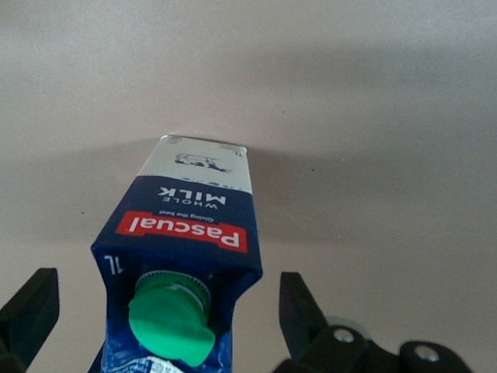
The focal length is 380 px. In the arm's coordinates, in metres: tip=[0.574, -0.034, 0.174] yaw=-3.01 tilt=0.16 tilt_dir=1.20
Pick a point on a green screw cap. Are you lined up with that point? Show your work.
Green screw cap: pixel (168, 319)
Where the gripper would land: (169, 292)
Error right in the image ≈ 0.002 m
Error up in the image ≈ 0.001 m
Image right, in the arm's axes = (cos(yaw), sin(yaw)) = (cos(-3.01), sin(-3.01)) = (-0.991, -0.131)
Image up, in the arm's axes = (-sin(yaw), cos(yaw)) = (0.131, -0.991)
Move = error right × image right + error up × image up = 0.002 × (-0.991, -0.131) + 0.001 × (0.131, -0.991) = (-0.002, -0.001) m
New position = tip + move = (0.574, -0.034) + (-0.002, -0.001) = (0.572, -0.035) m
Distance to move = √((-0.002)² + (-0.001)²) = 0.002 m
Lined up (within 0.02 m)? 0.002 < 0.02, so yes
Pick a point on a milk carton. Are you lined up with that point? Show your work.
Milk carton: pixel (182, 243)
Where the gripper would land: (169, 292)
Error right in the image ≈ 0.006 m
Error up in the image ≈ 0.023 m
Image right, in the arm's axes = (cos(yaw), sin(yaw)) = (cos(-3.01), sin(-3.01)) = (-0.991, -0.131)
Image up, in the arm's axes = (-sin(yaw), cos(yaw)) = (0.131, -0.991)
Move = error right × image right + error up × image up = 0.006 × (-0.991, -0.131) + 0.023 × (0.131, -0.991) = (-0.003, -0.024) m
New position = tip + move = (0.574, -0.034) + (-0.003, -0.024) = (0.571, -0.058) m
Distance to move = √((-0.003)² + (-0.024)²) = 0.024 m
Lined up (within 0.02 m)? 0.024 ≥ 0.02, so no
